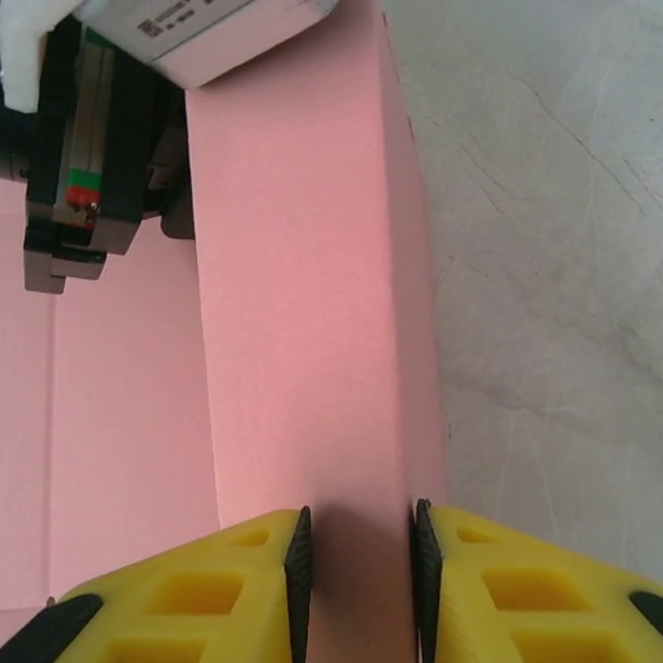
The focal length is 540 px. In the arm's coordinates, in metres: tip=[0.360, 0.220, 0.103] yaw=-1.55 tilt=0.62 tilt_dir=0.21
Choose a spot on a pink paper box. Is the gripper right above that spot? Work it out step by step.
Pink paper box: at (155, 406)
Spot straight below the gripper: (364, 538)
Offset right in the image ≈ -0.088 m
Offset up in the image ≈ 0.024 m
Image right, in the arm's axes = (cos(yaw), sin(yaw)) = (cos(-1.55), sin(-1.55)) = (0.021, -1.000)
Image up, in the arm's axes = (-sin(yaw), cos(yaw)) = (1.000, 0.021)
Move = offset right × image right + offset up × image up = -0.088 × (0.021, -1.000) + 0.024 × (1.000, 0.021) = (0.022, 0.089) m
New position = tip + move = (0.360, 0.220) + (0.022, 0.089) = (0.382, 0.309) m
Length of the move = √(0.022² + 0.089²) = 0.092 m
Lined up (within 0.02 m)? 0.092 ≥ 0.02, so no
